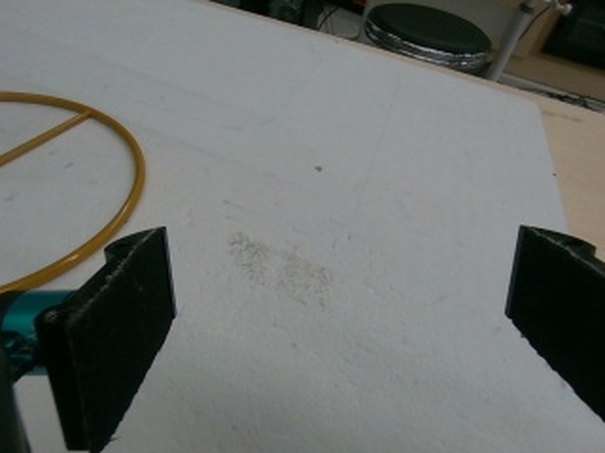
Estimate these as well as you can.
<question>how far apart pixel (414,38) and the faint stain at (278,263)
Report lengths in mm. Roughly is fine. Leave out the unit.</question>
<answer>937</answer>
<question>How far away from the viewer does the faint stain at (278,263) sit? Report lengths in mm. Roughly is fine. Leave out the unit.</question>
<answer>194</answer>
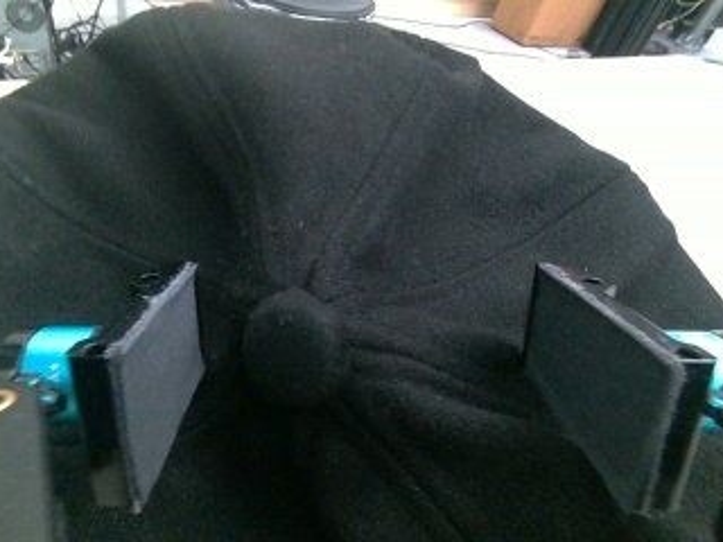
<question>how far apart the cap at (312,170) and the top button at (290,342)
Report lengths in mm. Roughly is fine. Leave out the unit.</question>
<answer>40</answer>
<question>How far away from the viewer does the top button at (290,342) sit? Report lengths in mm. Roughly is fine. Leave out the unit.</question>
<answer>80</answer>
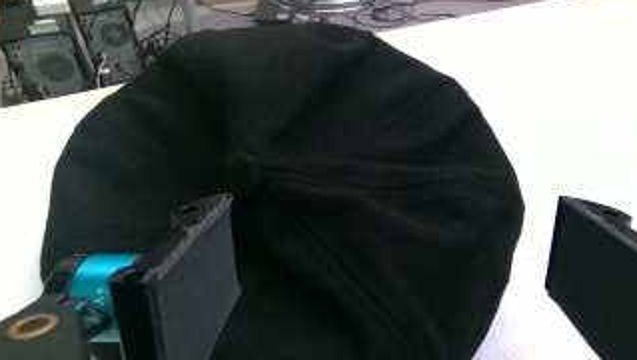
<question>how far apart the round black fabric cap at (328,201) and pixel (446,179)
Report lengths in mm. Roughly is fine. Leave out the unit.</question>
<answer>51</answer>
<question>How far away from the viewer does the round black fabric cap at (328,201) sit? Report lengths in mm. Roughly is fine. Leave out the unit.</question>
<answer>172</answer>
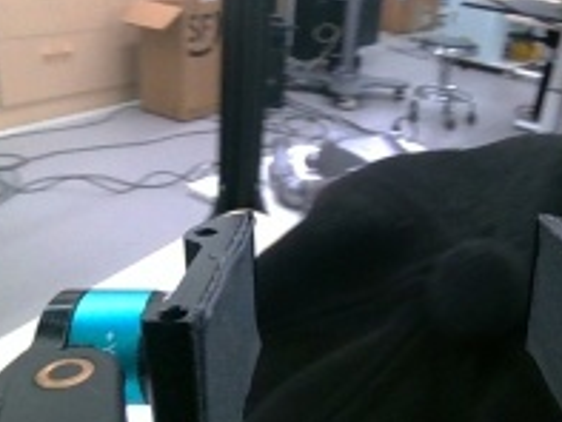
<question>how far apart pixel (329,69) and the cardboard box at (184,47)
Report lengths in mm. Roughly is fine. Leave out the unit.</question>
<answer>1124</answer>
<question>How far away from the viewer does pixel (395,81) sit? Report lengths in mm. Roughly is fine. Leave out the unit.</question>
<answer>3772</answer>
